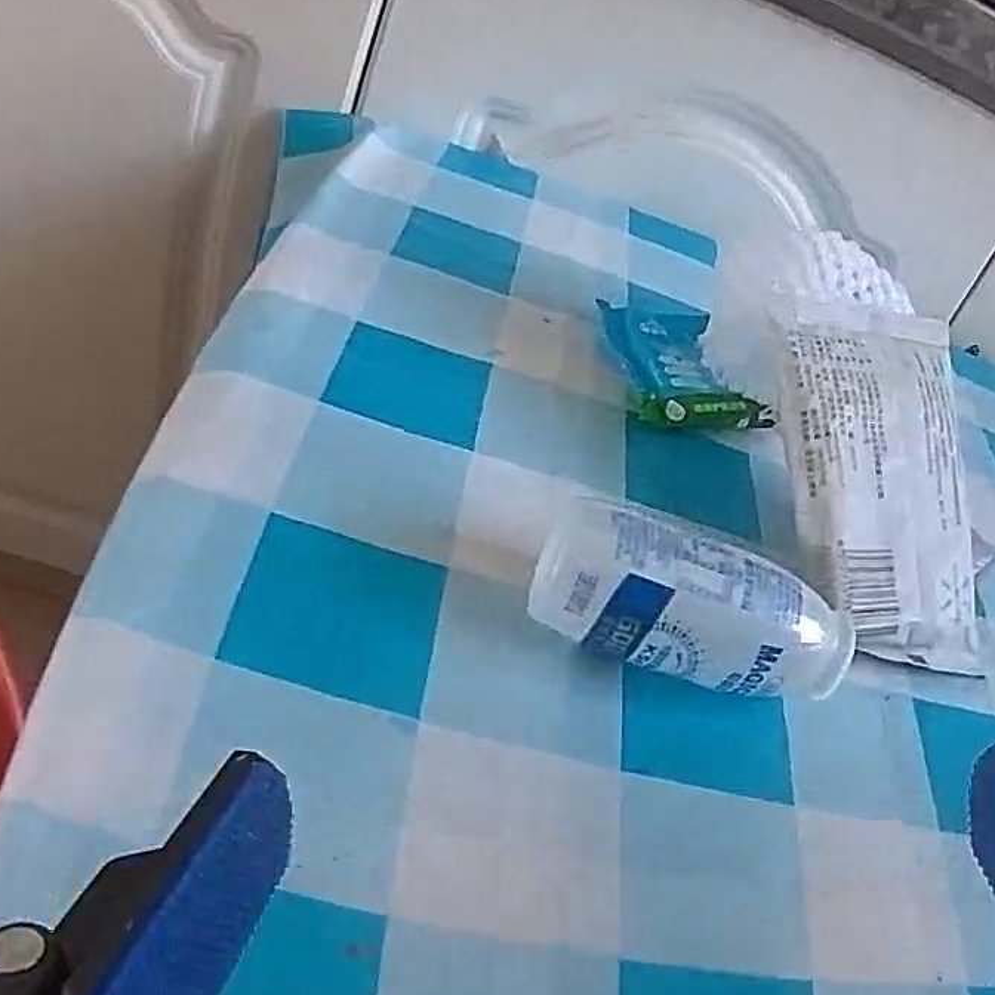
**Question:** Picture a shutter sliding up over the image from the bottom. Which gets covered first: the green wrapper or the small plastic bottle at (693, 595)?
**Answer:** the small plastic bottle

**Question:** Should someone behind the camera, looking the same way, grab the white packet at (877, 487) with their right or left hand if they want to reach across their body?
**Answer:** left

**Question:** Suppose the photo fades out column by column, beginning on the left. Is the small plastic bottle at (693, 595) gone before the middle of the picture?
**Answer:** no

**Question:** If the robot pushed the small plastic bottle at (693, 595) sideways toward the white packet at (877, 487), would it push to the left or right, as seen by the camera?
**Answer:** right

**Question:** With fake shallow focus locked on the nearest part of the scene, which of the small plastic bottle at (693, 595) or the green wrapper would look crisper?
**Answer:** the small plastic bottle

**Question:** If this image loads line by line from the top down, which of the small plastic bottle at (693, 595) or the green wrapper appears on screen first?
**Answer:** the green wrapper

